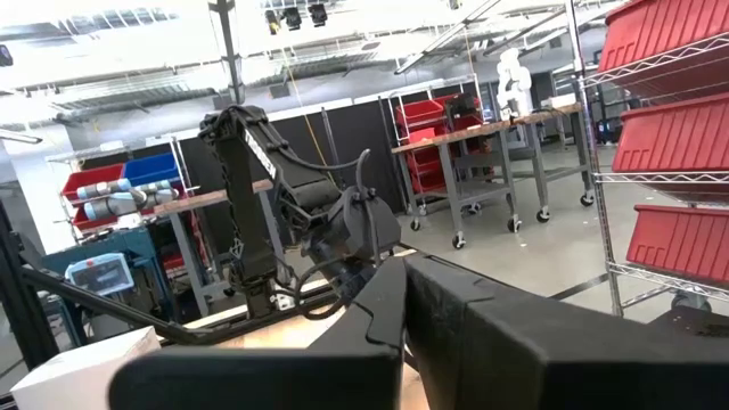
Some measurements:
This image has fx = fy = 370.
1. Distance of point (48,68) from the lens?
It's 363.4 cm away.
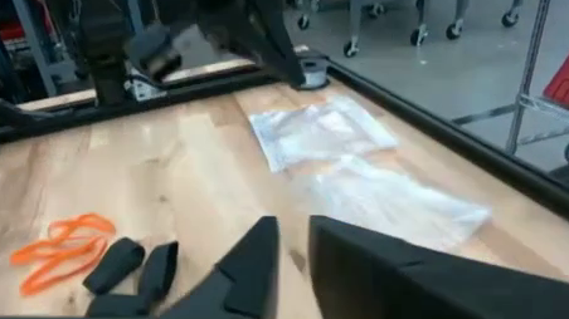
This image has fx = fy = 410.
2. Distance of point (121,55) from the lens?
It's 60.4 cm away.
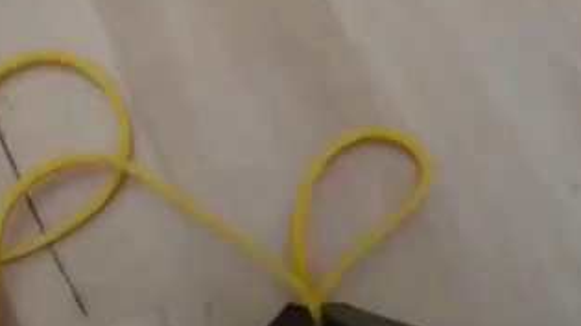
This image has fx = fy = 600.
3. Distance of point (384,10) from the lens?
It's 12.3 cm away.
